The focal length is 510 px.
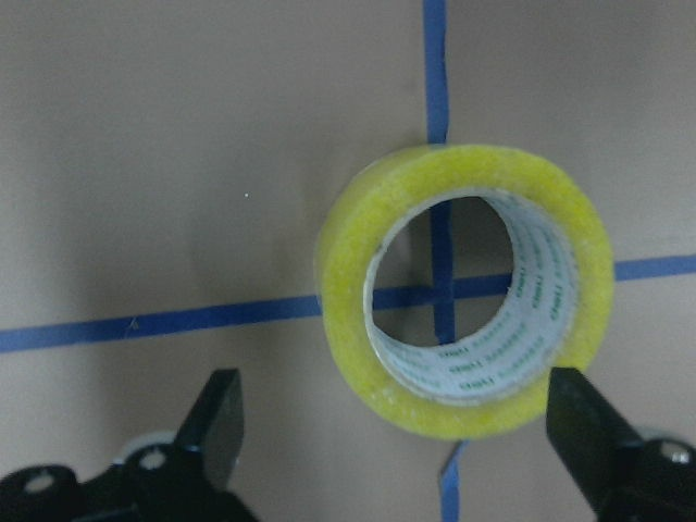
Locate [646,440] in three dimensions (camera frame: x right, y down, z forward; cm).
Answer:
(6.3, 3.9, 11.0)

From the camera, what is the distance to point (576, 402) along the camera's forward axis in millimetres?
124

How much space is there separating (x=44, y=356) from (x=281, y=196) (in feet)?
0.398

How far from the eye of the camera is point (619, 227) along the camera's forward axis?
0.237 meters

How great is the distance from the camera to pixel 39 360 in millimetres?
215

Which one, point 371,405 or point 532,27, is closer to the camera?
point 371,405

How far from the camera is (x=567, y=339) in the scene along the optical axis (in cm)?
19.3

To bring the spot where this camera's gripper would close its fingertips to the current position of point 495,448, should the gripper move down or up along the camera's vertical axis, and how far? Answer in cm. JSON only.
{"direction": "down", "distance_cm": 5.7}

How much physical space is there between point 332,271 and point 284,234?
0.166 feet

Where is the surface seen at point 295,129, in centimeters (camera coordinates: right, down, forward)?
(-2.5, -5.3, 20.8)

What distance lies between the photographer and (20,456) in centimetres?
22.3

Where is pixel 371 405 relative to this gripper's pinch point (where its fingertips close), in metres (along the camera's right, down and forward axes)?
(-0.006, 0.015, 0.027)

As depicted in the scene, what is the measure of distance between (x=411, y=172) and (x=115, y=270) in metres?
0.130

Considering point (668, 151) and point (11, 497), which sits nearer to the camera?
point (11, 497)

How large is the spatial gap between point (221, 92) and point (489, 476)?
222mm

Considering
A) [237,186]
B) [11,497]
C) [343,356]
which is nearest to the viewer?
[11,497]

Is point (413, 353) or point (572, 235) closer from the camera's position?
point (572, 235)

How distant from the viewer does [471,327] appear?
0.238 meters

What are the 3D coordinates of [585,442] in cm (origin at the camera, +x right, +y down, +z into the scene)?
(5.4, 4.3, 11.9)

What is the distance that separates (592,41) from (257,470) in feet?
0.797

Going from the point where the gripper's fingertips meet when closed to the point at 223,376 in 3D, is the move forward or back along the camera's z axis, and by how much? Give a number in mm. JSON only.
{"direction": "back", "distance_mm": 22}

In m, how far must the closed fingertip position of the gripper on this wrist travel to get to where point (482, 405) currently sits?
0.052

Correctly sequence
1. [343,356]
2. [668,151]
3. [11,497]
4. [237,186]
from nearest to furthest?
1. [11,497]
2. [343,356]
3. [237,186]
4. [668,151]

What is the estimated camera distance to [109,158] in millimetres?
201

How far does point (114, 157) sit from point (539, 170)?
0.161 metres

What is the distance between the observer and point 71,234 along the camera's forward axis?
20.6 cm

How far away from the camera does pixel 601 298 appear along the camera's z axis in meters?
0.190
